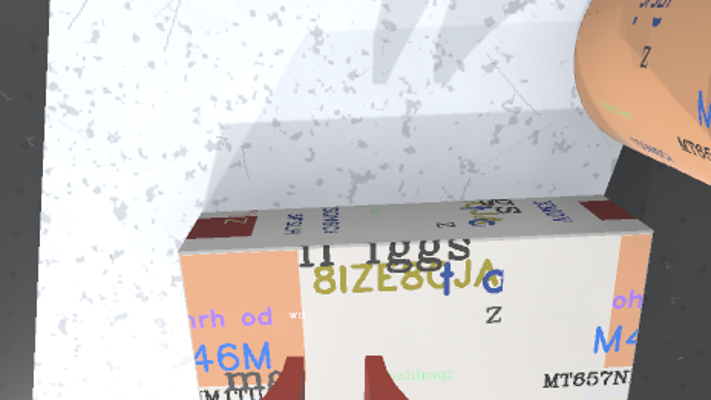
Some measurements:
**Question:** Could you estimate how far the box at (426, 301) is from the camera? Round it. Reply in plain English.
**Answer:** The depth of the box at (426, 301) is 0.20 m.

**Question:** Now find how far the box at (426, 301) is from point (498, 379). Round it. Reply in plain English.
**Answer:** As the crow flies, point (498, 379) to the box at (426, 301) is 0.04 m.

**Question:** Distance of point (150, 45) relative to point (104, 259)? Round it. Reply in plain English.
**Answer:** The real-world distance between point (104, 259) and point (150, 45) is approximately 0.09 m.

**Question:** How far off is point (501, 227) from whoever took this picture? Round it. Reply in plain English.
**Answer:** The depth at point (501, 227) is 0.21 m.

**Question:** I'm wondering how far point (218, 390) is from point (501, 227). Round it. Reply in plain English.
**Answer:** The straight-line distance between point (501, 227) and point (218, 390) is 0.12 m.

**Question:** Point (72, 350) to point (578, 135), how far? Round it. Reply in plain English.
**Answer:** Taking depth into account, point (72, 350) and point (578, 135) are 0.22 m apart.

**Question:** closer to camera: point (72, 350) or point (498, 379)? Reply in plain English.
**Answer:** Comparing point (72, 350) with point (498, 379), the nearer to the camera is point (498, 379).

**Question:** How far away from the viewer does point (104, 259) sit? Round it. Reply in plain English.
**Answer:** From the lens, point (104, 259) is about 0.24 m away.

